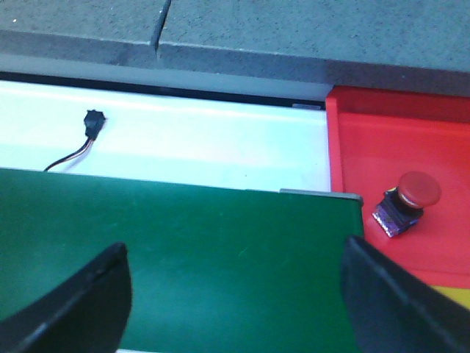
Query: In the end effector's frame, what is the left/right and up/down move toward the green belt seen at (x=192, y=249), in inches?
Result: Left by 1.4 in, then down by 3.9 in
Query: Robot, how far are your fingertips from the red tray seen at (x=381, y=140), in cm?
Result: ~38.5 cm
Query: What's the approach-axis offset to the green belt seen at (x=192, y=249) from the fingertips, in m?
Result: ~0.162 m
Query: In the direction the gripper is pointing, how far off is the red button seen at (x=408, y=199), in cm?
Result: ~19.6 cm
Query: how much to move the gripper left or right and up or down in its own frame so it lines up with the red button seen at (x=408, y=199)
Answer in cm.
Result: Right by 15.7 cm, then down by 7.0 cm
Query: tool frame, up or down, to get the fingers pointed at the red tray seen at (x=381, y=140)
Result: Down
